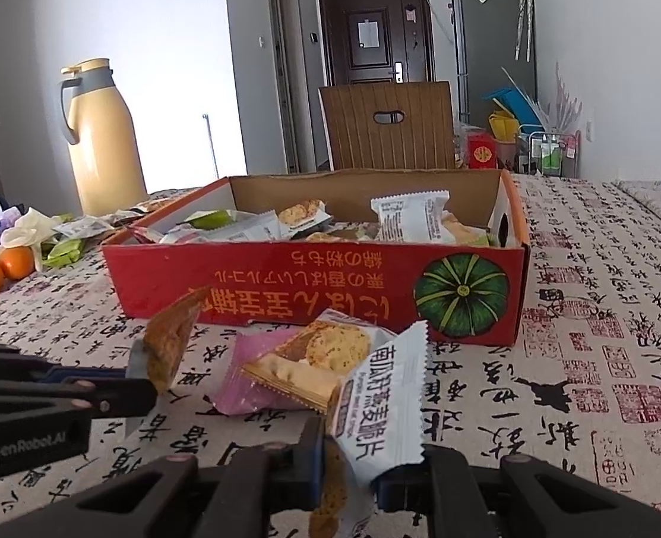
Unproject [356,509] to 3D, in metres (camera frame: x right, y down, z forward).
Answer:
(0.007, 0.064, 0.106)

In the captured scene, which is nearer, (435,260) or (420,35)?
(435,260)

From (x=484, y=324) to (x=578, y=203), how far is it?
413mm

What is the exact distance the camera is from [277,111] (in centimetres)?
355.6

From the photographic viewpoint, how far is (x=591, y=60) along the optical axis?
1528 millimetres

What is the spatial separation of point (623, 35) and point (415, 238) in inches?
59.77

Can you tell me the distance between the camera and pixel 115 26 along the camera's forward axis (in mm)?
2691

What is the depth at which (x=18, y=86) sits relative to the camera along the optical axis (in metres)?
3.039

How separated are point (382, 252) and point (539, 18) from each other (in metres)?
3.005

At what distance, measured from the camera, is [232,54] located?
2.700 m

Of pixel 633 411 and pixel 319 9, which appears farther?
pixel 319 9

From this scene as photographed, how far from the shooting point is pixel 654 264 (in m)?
0.367

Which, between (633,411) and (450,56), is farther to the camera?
(450,56)

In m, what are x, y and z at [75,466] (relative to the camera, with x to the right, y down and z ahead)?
(-0.150, 0.109, 0.207)

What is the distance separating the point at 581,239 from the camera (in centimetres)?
43.3

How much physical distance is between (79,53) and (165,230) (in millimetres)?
3482

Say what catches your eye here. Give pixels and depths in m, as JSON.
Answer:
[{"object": "yellow thermos", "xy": [100, 144], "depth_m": 0.733}, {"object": "tablecloth", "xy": [644, 370], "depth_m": 0.228}, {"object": "chair", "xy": [388, 126], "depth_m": 1.286}, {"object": "pink packet", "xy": [249, 386], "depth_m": 0.236}, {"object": "orange biscuit packet", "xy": [317, 358], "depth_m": 0.226}]

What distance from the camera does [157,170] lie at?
3.120 meters
